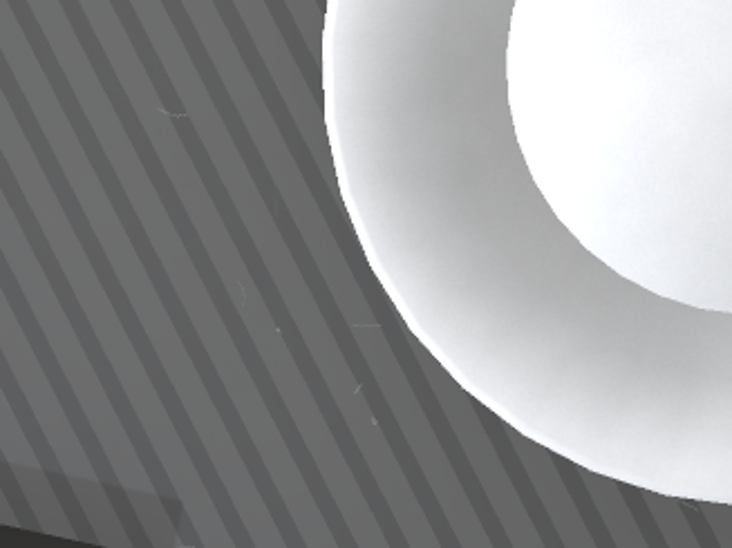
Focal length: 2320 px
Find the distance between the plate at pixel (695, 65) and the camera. It's about 0.626 m away.
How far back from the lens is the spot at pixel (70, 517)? Close to 0.635 m.
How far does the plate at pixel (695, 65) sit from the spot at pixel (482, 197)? Approximately 0.068 m.
